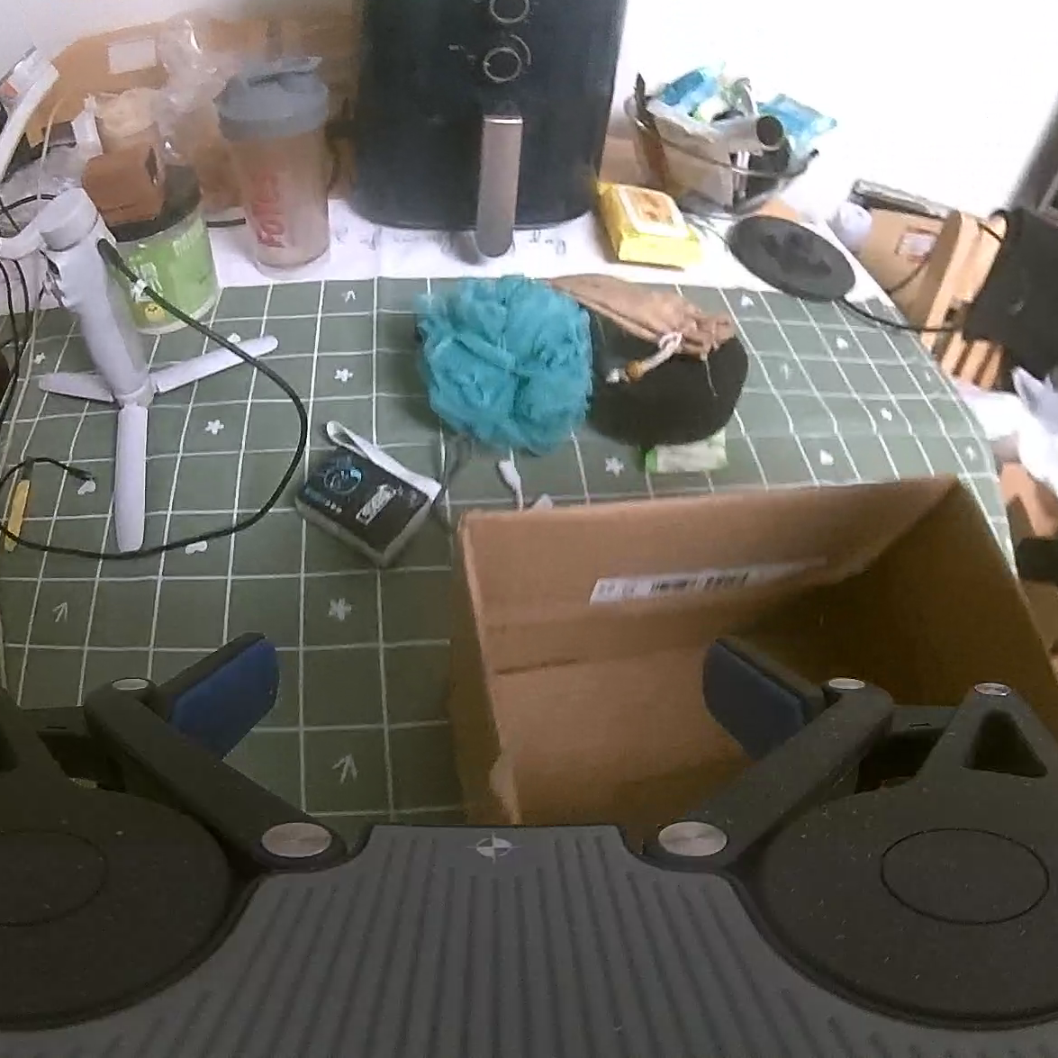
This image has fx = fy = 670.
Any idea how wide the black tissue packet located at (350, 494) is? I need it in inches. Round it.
2 inches wide.
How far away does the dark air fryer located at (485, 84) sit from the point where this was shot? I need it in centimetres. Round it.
49 centimetres from the camera.
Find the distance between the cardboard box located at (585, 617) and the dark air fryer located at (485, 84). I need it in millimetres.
That's roughly 440 millimetres.
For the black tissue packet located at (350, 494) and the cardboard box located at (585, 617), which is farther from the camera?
The black tissue packet is the more distant one.
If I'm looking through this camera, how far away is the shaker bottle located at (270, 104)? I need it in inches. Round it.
Roughly 17 inches.
